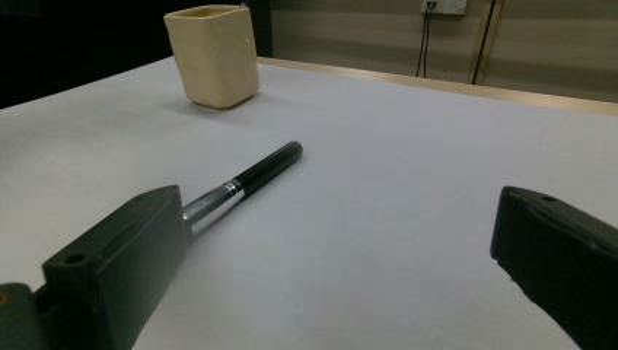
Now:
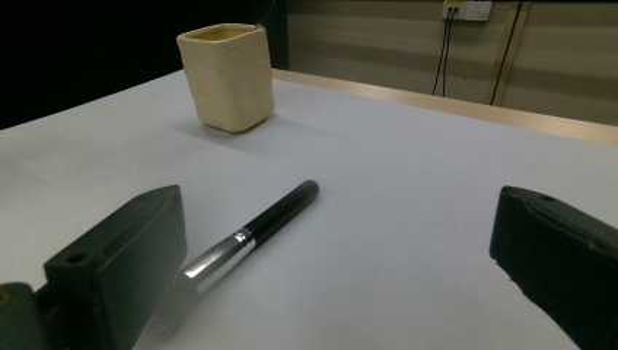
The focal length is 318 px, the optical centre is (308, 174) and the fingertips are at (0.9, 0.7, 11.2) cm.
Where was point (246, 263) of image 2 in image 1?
[236, 210]
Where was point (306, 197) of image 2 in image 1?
[291, 156]
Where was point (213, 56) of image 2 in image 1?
[199, 32]
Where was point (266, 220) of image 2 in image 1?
[253, 174]
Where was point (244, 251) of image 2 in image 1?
[233, 199]
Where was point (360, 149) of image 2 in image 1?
[342, 119]
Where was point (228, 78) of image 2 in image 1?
[214, 53]
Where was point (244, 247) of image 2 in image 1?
[233, 195]
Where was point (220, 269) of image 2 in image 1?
[213, 212]
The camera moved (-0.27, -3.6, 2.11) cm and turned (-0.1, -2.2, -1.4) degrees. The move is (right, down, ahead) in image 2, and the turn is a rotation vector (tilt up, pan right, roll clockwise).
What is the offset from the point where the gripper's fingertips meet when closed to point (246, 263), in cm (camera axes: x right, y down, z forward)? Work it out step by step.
Same point in image 1: (236, 210)
Lens distortion: small
Without the rotation = (236, 210) rotated by (0.1, 2.2, 1.4) degrees = (248, 208)
Shift in y = 208 − 263 = -55 px
Pixels from centre = 208 − 174 = 34 px
Depth = (focal length × move down − pixels from centre × move ahead) ÷ shift = (318 × (-3.6) − 34 × 2.11) ÷ (-55) = (-1144.8 − 71.74) ÷ (-55) = -1216.54 ÷ (-55) = 22.1 cm
Right of the camera = (x − centre x) × depth ÷ focal length = (246 − 308) × 22.1 ÷ 318 = -4.3 cm
Down from the camera = (y − centre y) × depth ÷ focal length = (263 − 174) × 22.1 ÷ 318 = 6.2 cm
Offset = (right, down, depth) − fingertips = (-4.3, 6.2, 22.1) − (0.9, 0.7, 11.2) = (-5.2, 5.5, 10.9) cm
Would closing now pinch that exact spot? no
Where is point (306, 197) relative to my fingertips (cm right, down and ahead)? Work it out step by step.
Same point in image 1: (291, 156)
Lens distortion: small
Without the rotation = (291, 156) rotated by (0.1, 2.2, 1.4) degrees = (304, 155)
Shift in y = 155 − 197 = -42 px
Pixels from centre = 155 − 174 = -19 px
Depth = (focal length × move down − pixels from centre × move ahead) ÷ shift = (318 × (-3.6) − (-19) × 2.11) ÷ (-42) = (-1144.8 − (-40.09)) ÷ (-42) = -1104.71 ÷ (-42) = 26.3 cm
Right of the camera = (x − centre x) × depth ÷ focal length = (306 − 308) × 26.3 ÷ 318 = -0.2 cm
Down from the camera = (y − centre y) × depth ÷ focal length = (197 − 174) × 26.3 ÷ 318 = 1.9 cm
Offset = (right, down, depth) − fingertips = (-0.2, 1.9, 26.3) − (0.9, 0.7, 11.2) = (-1.1, 1.2, 15.1) cm
Would closing now pinch that exact spot? no
